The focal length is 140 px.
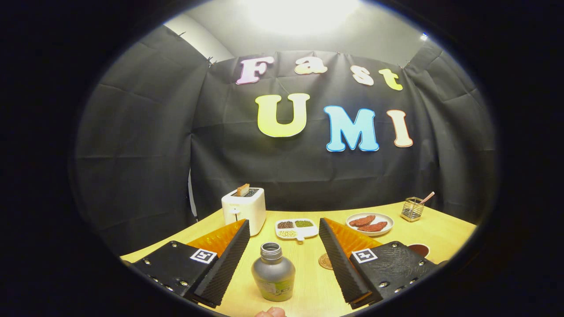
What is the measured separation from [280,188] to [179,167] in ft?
2.076

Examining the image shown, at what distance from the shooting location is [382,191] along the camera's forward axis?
0.723 metres

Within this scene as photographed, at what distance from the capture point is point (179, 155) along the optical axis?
704 millimetres

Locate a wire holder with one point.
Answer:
(412,208)

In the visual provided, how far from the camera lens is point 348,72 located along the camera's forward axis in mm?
737

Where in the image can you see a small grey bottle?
(273,273)

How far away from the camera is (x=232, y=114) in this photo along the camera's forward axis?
0.784 m

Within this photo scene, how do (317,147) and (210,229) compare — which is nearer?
(210,229)

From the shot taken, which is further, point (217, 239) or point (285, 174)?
point (285, 174)

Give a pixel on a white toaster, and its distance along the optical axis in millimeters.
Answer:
(243,208), 412 millimeters

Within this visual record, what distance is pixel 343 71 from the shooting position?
2.427 ft

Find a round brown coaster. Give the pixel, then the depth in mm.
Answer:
[326, 262], 275 mm

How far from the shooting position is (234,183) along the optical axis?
78.4 cm

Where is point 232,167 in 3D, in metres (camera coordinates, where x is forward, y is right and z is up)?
(0.781, -0.310, -0.019)

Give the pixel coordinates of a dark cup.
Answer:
[419,250]

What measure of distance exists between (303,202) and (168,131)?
927mm

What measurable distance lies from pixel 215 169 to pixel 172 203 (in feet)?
1.237

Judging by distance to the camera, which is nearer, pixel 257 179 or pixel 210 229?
pixel 210 229

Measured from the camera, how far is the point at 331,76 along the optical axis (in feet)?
2.452

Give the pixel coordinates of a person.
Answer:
(270, 312)

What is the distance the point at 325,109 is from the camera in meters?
0.749

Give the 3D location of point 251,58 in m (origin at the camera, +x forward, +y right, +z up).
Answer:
(0.793, -0.270, 0.931)

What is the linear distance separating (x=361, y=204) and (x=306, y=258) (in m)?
0.568
